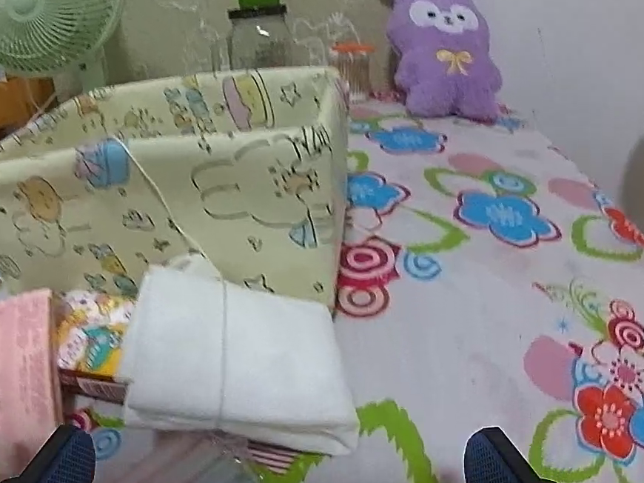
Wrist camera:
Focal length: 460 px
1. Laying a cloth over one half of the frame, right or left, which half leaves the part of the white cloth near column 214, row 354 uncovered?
right
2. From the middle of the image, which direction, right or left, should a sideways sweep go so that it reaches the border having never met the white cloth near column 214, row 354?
right
